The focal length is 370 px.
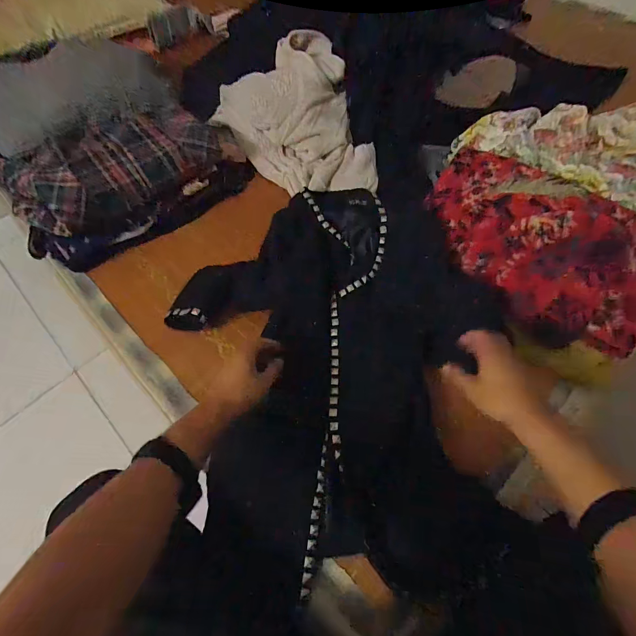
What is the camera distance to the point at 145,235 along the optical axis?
797 mm

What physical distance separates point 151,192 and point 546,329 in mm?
795

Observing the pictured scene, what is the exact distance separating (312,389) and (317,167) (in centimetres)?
52.9

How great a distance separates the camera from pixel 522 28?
45.84 inches

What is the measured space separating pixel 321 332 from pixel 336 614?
1.338 ft

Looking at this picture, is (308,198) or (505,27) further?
(505,27)

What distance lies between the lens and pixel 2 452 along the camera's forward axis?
3.249 feet

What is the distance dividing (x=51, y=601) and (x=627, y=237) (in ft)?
2.92

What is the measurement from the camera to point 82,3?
114.0cm

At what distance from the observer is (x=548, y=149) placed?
0.83m

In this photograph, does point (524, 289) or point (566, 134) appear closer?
point (524, 289)

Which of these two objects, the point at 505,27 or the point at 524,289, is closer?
the point at 524,289

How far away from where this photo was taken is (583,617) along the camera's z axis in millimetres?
394

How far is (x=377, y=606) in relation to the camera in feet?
1.64

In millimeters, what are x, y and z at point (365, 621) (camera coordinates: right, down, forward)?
(63, 401, 493)

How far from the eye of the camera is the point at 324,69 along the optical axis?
0.88m

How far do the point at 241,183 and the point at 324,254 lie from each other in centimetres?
29.8

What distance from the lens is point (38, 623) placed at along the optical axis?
26.2 centimetres

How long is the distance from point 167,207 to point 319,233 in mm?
341

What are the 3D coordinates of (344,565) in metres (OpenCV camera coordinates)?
(0.038, 0.346, 0.520)

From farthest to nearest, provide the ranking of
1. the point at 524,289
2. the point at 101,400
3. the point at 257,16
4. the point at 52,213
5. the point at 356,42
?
the point at 257,16, the point at 101,400, the point at 356,42, the point at 52,213, the point at 524,289

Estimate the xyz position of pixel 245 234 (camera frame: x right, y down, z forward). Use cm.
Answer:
(-16.7, -19.3, 85.9)

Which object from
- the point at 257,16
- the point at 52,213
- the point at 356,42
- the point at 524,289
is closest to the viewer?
the point at 524,289
